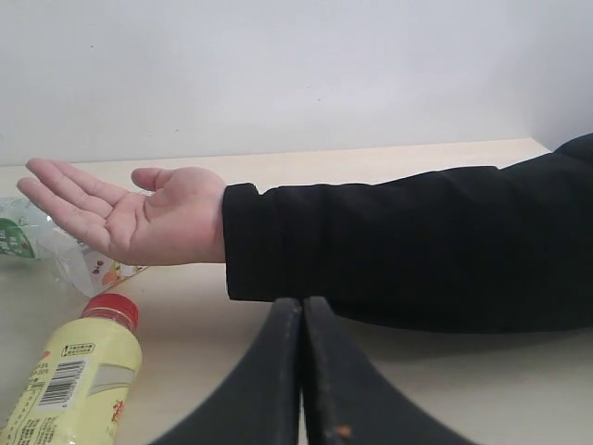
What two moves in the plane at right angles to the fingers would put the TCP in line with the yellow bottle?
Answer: left: 4.9 inches / down: 4.6 inches
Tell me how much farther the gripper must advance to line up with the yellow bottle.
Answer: 4.1 inches
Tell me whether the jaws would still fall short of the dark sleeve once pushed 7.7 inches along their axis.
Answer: nope
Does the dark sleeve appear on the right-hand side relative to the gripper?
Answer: yep
